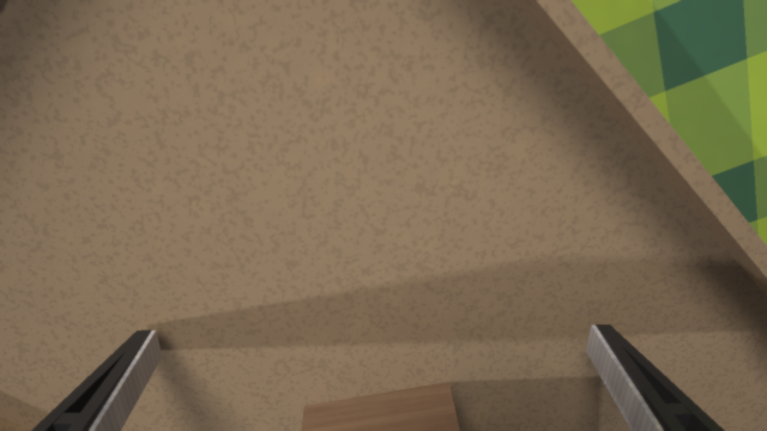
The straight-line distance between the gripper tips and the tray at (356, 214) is 28 mm.
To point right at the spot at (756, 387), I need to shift 92 mm right and 21 mm down.
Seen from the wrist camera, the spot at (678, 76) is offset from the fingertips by 53 mm right.
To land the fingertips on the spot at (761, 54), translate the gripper 67 mm right, 56 mm up and 6 mm forward.
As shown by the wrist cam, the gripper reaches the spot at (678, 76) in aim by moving up.
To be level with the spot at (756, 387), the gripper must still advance 7 mm.
